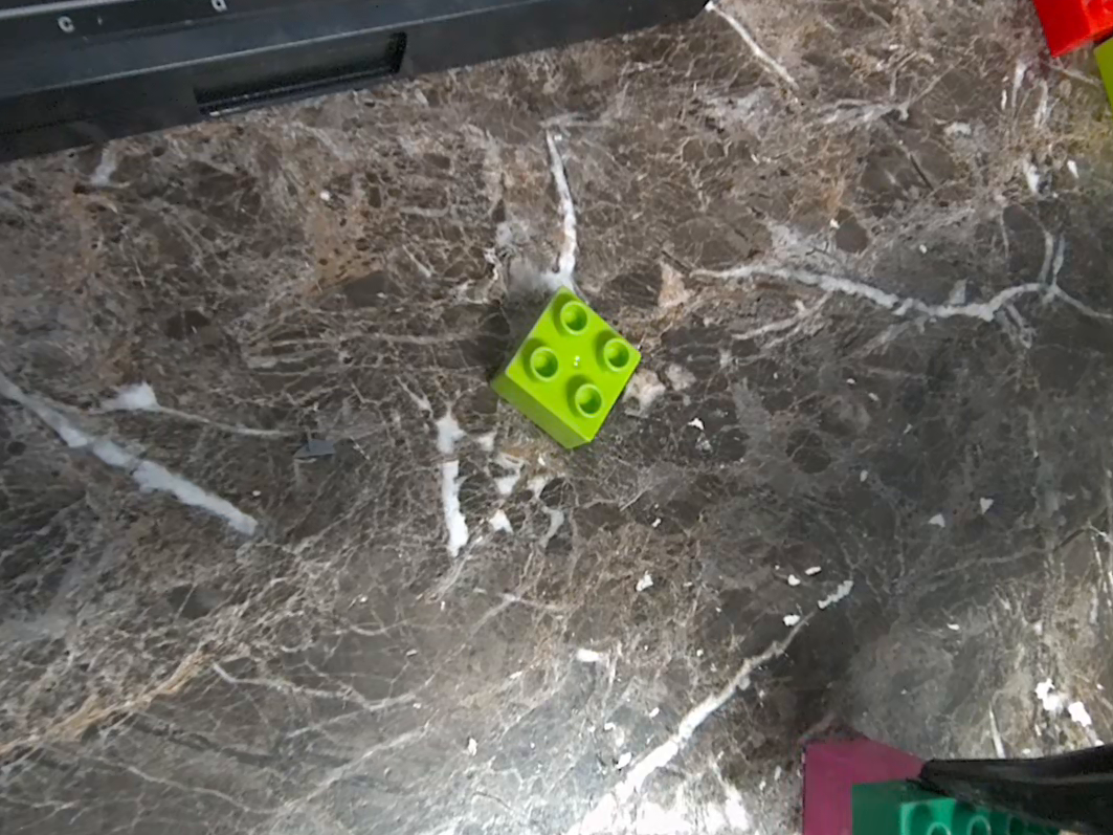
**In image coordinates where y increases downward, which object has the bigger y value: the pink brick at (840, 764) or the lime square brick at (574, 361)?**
the pink brick

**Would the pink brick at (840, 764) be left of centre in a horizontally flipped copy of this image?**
yes

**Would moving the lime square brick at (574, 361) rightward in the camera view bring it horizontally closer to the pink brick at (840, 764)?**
yes

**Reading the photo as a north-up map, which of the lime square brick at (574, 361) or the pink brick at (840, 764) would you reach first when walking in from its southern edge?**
the pink brick

